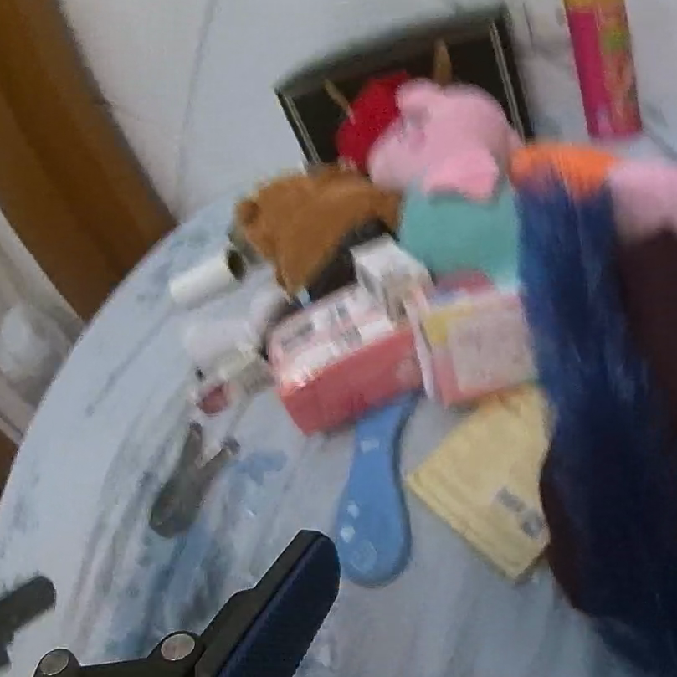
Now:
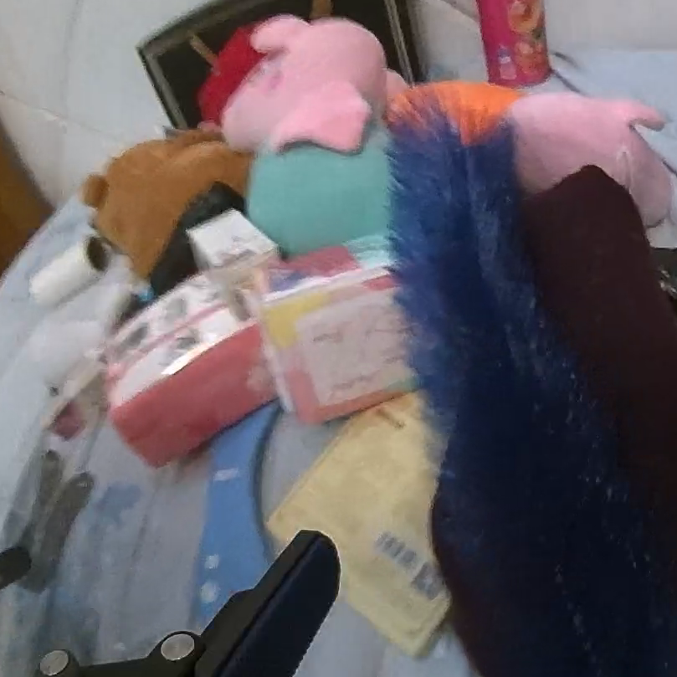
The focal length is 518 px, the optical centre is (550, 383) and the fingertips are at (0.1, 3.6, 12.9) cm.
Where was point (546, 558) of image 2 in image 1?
[614, 524]
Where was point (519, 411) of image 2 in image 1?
[604, 412]
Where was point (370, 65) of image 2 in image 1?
[497, 131]
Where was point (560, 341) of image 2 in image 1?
[641, 359]
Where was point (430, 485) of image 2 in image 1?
[540, 455]
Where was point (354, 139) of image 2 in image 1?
[489, 192]
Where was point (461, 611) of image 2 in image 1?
[555, 549]
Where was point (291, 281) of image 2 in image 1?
[444, 296]
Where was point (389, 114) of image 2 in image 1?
[514, 171]
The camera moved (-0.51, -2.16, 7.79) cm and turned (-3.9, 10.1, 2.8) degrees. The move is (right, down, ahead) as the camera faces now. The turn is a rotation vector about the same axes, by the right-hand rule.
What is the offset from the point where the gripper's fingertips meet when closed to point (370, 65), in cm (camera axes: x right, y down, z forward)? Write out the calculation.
In image 1: (497, 131)
Lens distortion: too large to triangulate
Estimated depth ~ 23.8 cm
Right of the camera ~ -10.1 cm
Down from the camera ~ -17.9 cm
Offset = (right, down, depth) - fingertips = (-10.1, -17.9, 23.8) - (0.1, 3.6, 12.9) = (-10.2, -21.5, 10.9) cm
Would closing now pinch that exact spot? no
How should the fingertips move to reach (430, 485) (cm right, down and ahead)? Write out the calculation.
In image 1: (540, 455)
Lens distortion: small
Corrected for the turn = (540, 455) rotated by (3.9, -10.1, -2.8) degrees = (451, 423)
Parallax in y = 423 - 485 = -62 px
Pixels from centre = 423 - 383 = 40 px
Depth = (focal length * move down - pixels from centre * move ahead) / parallax = (518 * (-2.16) - 40 * 7.79) / (-62) = (-1118.88 - 311.6) / (-62) = -1430.48 / (-62) = 23.1 cm
Right of the camera ~ -5.5 cm
Down from the camera ~ 4.7 cm
Offset = (right, down, depth) - fingertips = (-5.5, 4.7, 23.1) - (0.1, 3.6, 12.9) = (-5.6, 1.1, 10.2) cm
Would closing now pinch that exact spot? no
